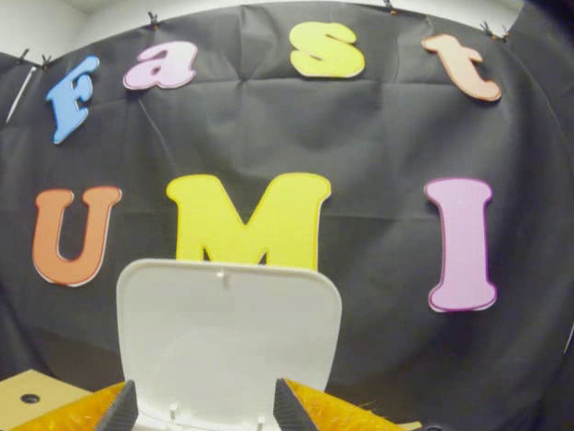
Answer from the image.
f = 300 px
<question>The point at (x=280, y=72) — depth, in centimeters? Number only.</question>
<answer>65.2</answer>
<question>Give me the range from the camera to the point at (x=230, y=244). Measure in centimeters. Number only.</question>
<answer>58.8</answer>
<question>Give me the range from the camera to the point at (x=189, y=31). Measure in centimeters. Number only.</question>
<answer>71.0</answer>
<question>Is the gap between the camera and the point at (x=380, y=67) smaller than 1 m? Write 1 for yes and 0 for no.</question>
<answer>1</answer>
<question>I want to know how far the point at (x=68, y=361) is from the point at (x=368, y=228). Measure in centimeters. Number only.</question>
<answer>85.5</answer>
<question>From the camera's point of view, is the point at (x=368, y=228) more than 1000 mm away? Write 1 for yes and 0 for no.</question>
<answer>0</answer>
